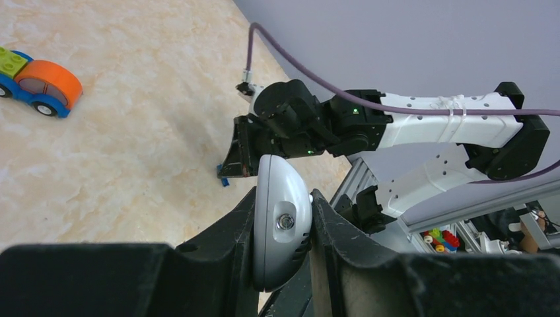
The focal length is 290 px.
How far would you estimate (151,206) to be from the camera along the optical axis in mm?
422

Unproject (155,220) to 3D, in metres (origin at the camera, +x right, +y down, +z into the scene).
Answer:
(-0.190, 0.091, 0.417)

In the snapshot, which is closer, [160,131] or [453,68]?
[160,131]

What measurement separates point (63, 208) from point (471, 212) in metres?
0.941

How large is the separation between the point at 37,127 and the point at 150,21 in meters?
0.324

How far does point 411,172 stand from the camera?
1.766 feet

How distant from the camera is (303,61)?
88.9cm

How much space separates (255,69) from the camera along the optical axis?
0.765 m

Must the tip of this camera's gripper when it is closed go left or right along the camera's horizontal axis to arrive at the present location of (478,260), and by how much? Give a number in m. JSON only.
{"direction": "right", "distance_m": 0.023}

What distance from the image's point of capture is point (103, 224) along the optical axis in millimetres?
369

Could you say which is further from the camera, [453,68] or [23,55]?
[453,68]

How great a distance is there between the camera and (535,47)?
0.622 meters

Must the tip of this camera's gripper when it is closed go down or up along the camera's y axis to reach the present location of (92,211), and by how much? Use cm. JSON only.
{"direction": "down", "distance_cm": 4.9}

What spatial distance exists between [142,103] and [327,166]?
490 mm

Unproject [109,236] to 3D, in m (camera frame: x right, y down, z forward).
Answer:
(-0.229, 0.102, 0.368)

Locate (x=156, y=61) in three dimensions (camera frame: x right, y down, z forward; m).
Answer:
(-0.247, -0.186, 0.544)

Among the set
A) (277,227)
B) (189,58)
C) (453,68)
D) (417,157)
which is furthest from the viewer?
(417,157)

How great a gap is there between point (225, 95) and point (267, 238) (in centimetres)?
58.8

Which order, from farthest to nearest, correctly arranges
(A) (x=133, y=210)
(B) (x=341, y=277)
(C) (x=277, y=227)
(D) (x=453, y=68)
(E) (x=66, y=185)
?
(D) (x=453, y=68) > (A) (x=133, y=210) > (E) (x=66, y=185) > (C) (x=277, y=227) > (B) (x=341, y=277)

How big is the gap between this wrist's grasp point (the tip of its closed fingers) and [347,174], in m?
0.728

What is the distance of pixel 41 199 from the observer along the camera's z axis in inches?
13.28

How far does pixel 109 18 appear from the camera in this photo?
515mm

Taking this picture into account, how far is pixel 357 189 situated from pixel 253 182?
0.382 m

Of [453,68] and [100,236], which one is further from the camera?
[453,68]

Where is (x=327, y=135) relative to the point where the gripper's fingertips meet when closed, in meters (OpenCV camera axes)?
(0.058, -0.051, 0.236)

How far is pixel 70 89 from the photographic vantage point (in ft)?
1.207

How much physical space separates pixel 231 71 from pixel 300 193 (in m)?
0.648
